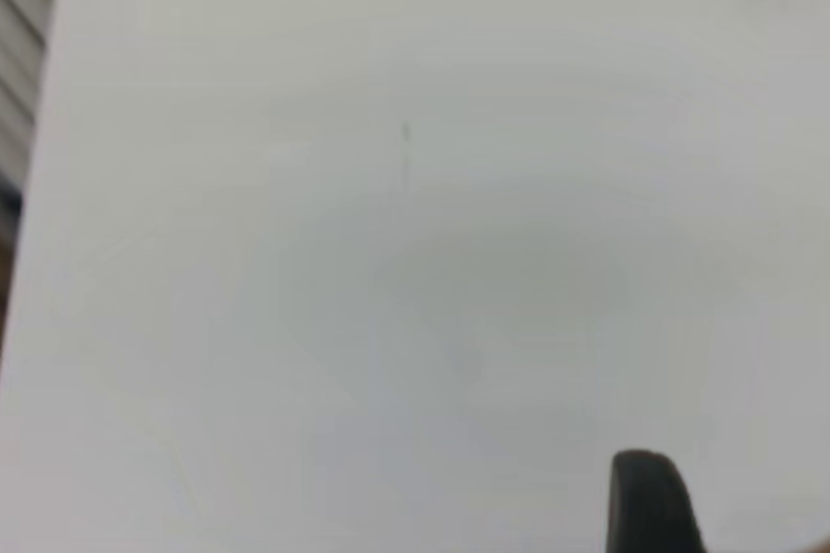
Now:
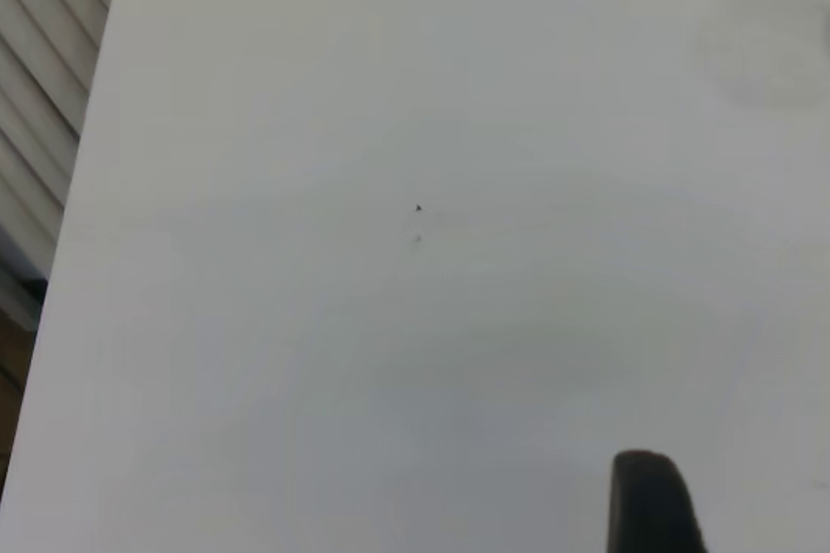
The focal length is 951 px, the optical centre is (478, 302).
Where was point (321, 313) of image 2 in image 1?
[307, 248]
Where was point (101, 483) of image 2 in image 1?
[89, 422]
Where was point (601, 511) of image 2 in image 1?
[594, 448]
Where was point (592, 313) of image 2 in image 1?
[585, 247]
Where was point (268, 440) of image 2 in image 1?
[257, 378]
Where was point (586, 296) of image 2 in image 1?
[579, 229]
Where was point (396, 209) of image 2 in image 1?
[382, 137]
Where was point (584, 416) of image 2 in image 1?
[577, 352]
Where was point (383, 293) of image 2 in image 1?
[371, 226]
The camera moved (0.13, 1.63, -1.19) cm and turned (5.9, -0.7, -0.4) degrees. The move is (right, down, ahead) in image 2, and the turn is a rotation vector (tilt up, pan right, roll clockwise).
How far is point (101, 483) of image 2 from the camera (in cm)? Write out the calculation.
Same point in image 1: (89, 422)
Lens distortion: small
Corrected for the turn = (89, 422) rotated by (-5.9, 0.7, 0.4) degrees = (94, 520)
Shift in y = 520 - 483 = 37 px
Pixels from centre = 520 - 302 = 218 px
Depth = (focal length * move down - pixels from centre * move ahead) / shift = (951 * 1.63 - 218 * (-1.19)) / 37 = (1550.13 - (-259.42)) / 37 = 1809.55 / 37 = 48.9 cm
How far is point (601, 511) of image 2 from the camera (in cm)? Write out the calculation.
Same point in image 1: (594, 448)
Lens distortion: small
Corrected for the turn = (594, 448) rotated by (-5.9, 0.7, 0.4) degrees = (607, 551)
Shift in y = 551 - 511 = 40 px
Pixels from centre = 551 - 302 = 249 px
Depth = (focal length * move down - pixels from centre * move ahead) / shift = (951 * 1.63 - 249 * (-1.19)) / 40 = (1550.13 - (-296.31)) / 40 = 1846.44 / 40 = 46.2 cm
